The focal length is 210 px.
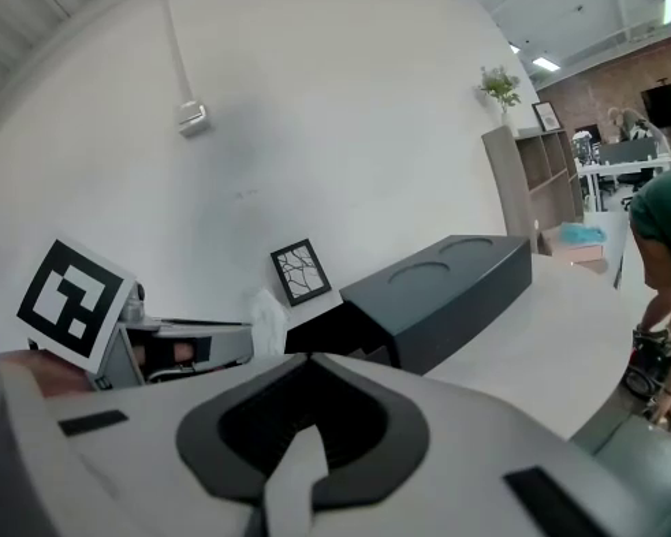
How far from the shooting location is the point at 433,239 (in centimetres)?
65.7

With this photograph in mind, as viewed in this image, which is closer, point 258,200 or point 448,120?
point 258,200

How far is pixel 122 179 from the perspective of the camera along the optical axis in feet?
1.23

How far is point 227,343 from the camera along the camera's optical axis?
0.15 meters

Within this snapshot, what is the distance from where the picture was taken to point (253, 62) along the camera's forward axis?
0.41m

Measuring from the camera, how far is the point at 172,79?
1.161 ft

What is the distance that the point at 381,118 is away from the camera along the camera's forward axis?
0.55m

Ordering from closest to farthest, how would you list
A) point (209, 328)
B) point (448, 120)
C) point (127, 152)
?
1. point (209, 328)
2. point (127, 152)
3. point (448, 120)

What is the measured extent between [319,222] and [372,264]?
7.87 inches

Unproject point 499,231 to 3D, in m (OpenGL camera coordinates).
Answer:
(0.683, 0.137, -0.748)

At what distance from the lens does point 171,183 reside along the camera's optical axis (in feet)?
1.39

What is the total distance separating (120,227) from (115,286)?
587 millimetres

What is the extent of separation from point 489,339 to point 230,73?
82.4 cm

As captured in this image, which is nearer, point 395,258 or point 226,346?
point 226,346

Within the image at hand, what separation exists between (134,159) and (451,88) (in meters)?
1.14

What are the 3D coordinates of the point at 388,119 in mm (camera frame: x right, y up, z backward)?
(180, 461, -553)

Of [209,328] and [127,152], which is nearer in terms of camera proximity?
[209,328]

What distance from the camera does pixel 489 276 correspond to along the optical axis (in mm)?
203

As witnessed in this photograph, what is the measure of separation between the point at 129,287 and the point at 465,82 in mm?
1167

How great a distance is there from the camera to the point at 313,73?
468 mm

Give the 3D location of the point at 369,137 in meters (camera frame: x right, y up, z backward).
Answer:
(0.111, 0.387, -0.547)

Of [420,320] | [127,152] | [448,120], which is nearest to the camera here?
[420,320]

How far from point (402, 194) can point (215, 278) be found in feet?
1.96
